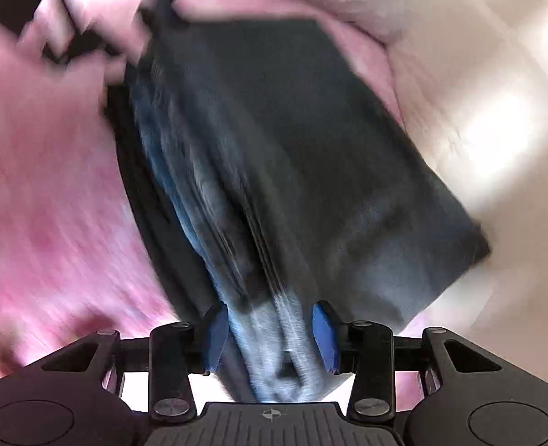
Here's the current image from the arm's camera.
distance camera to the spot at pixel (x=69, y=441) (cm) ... 4.2
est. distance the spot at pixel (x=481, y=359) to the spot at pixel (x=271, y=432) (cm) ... 5.6
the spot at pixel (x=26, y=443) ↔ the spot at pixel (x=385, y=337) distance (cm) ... 9.0
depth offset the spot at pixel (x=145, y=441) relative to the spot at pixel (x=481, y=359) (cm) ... -2.2
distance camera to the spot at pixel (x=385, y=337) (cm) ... 8.9
